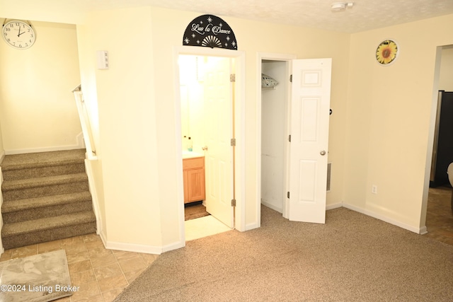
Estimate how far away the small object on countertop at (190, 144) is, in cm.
510.5
